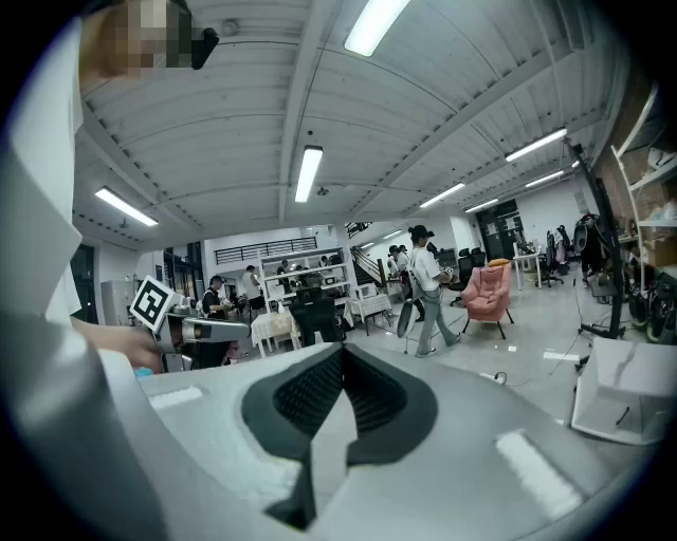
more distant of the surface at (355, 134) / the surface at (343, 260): the surface at (343, 260)
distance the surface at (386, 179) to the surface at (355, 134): 4.3 ft
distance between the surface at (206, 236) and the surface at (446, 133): 16.6 ft
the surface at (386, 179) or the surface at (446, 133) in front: the surface at (446, 133)
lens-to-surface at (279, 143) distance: 5.4 ft
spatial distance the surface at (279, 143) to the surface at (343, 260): 9.3 ft
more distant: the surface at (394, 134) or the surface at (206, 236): the surface at (206, 236)
